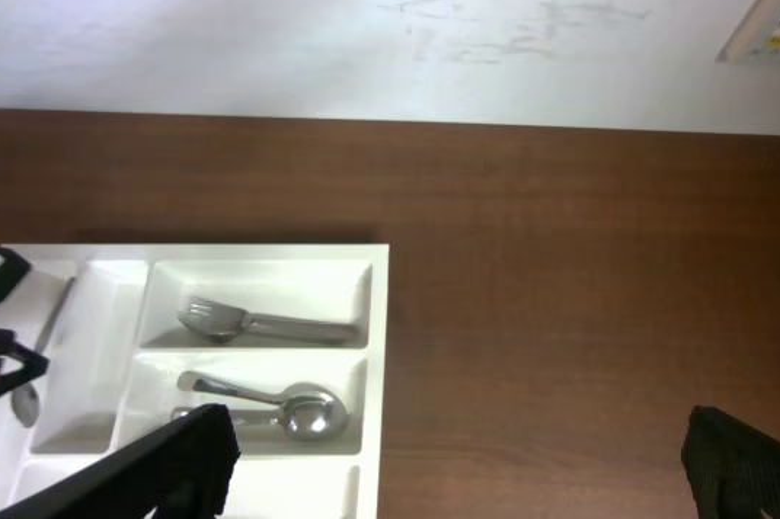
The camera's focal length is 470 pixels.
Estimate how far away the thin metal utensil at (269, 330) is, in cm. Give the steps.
Real size ≈ 18.9 cm
Endpoints: (178, 314), (341, 344)
Size in pixels = √((341 − 178)² + (344 − 314)²) = 166 px
Depth = focal length × real size ÷ size in pixels = 470 × 18.9 ÷ 166 = 53.5 cm
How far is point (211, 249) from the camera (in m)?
0.520
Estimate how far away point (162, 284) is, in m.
0.520
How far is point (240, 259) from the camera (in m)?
0.516
